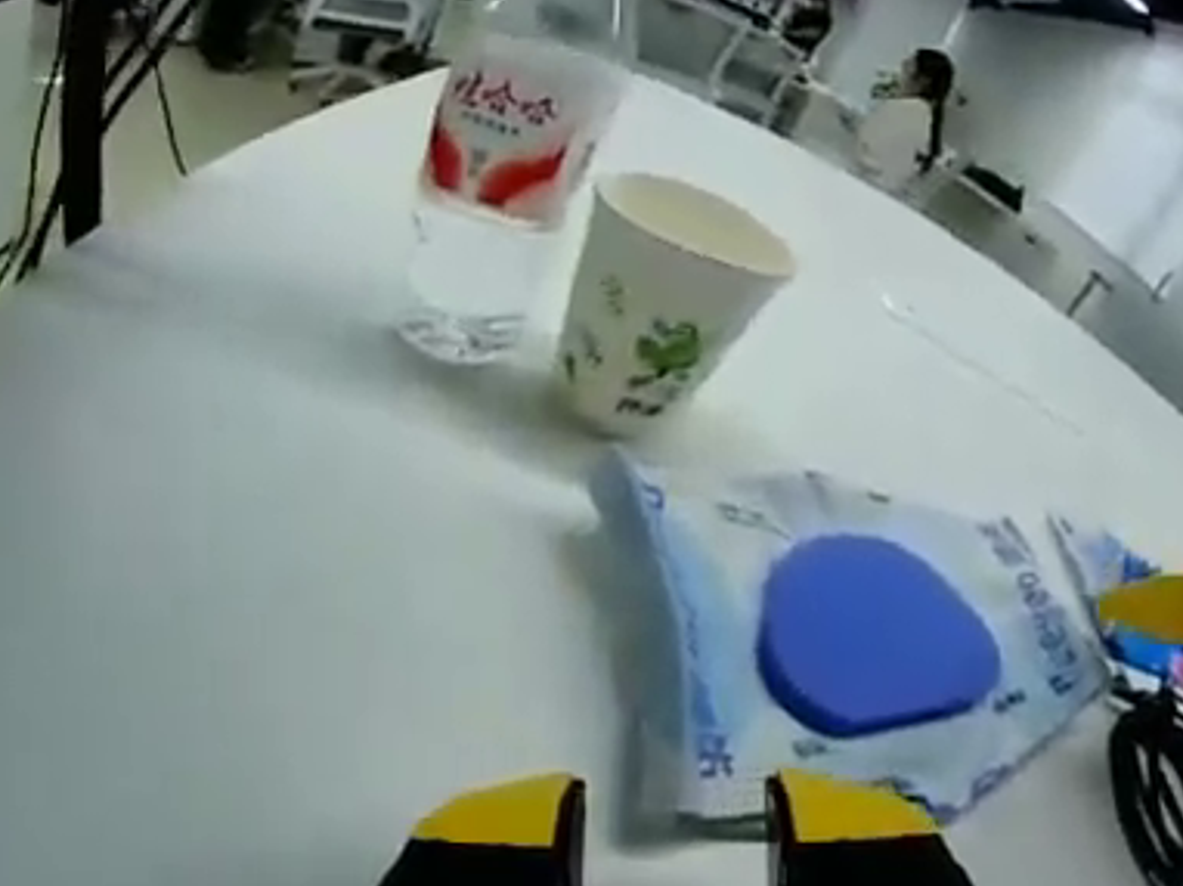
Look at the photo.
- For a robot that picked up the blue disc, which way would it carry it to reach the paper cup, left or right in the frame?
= left
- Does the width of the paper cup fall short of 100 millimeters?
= yep
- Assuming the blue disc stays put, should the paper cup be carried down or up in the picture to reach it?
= down
